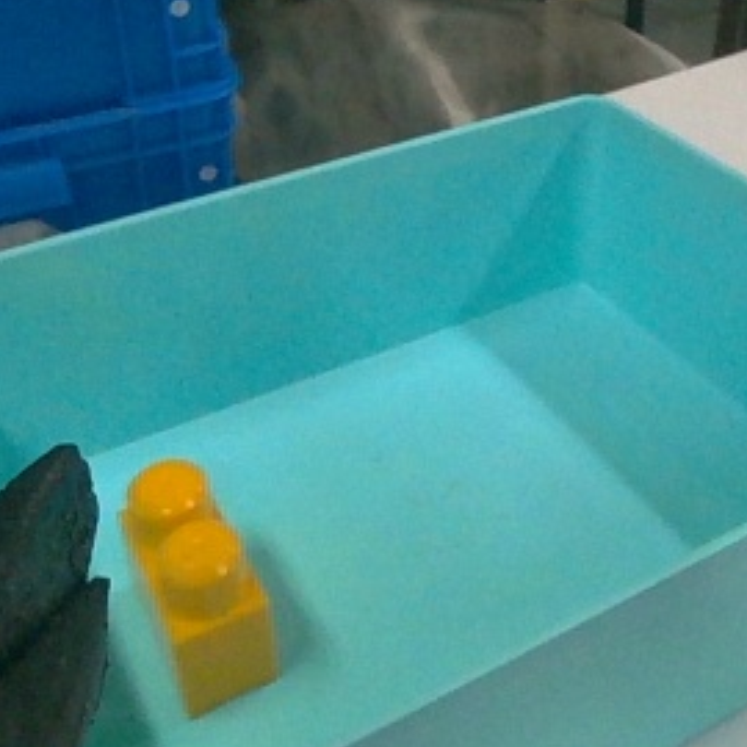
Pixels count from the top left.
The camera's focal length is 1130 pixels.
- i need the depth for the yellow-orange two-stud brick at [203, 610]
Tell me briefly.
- In this image, the depth of the yellow-orange two-stud brick at [203, 610] is roughly 33.5 centimetres.
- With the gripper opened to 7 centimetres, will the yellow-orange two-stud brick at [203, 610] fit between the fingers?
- yes
